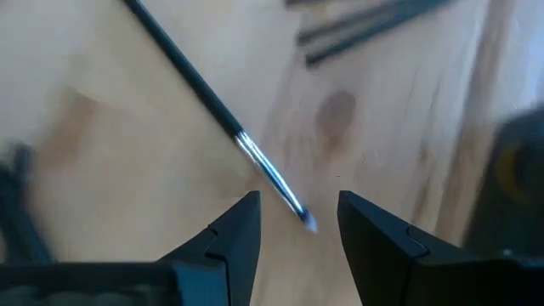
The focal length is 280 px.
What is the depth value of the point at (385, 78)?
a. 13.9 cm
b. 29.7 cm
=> a
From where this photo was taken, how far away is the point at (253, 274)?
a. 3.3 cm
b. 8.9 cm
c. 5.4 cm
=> b
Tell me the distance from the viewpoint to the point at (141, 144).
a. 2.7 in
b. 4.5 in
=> b
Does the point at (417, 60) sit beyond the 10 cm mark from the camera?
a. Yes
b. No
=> a
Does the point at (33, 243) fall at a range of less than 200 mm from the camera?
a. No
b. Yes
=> b
